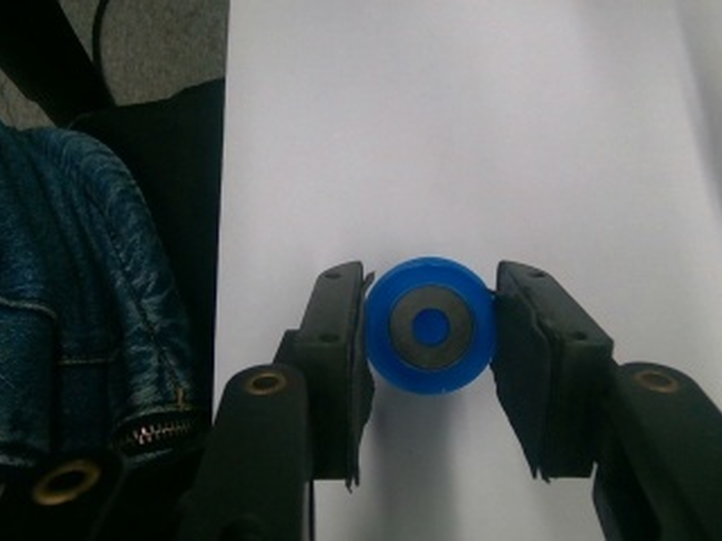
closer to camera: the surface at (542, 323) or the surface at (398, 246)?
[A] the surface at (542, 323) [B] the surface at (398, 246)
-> [A] the surface at (542, 323)
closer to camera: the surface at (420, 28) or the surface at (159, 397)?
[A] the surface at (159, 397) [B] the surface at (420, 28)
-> [B] the surface at (420, 28)
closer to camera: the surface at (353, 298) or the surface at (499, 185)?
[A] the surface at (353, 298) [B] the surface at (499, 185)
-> [A] the surface at (353, 298)
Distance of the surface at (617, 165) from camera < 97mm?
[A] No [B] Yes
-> [A] No
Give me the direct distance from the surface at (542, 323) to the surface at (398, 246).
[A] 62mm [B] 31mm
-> [A] 62mm
